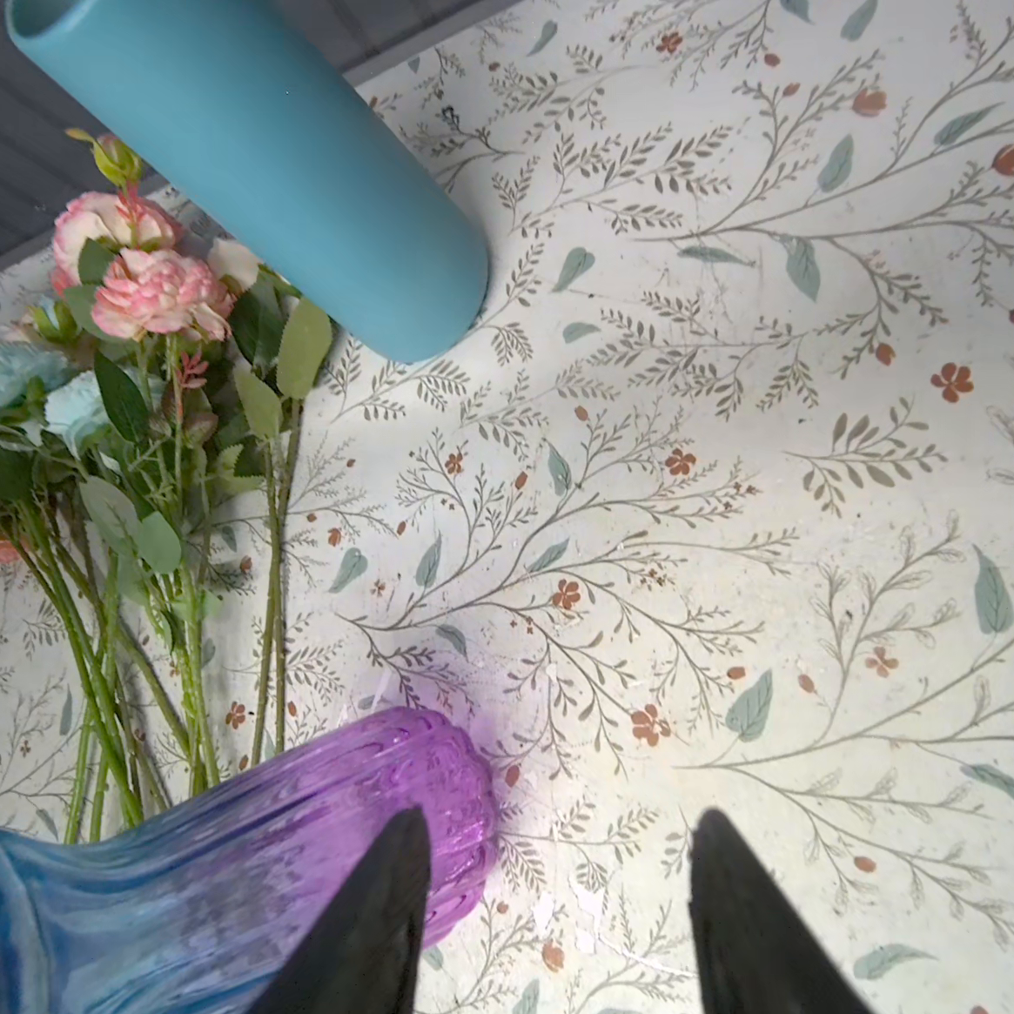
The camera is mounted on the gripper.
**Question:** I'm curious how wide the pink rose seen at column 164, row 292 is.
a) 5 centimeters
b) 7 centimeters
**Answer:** a

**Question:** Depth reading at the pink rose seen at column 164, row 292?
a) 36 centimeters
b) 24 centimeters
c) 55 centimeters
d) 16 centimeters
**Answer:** a

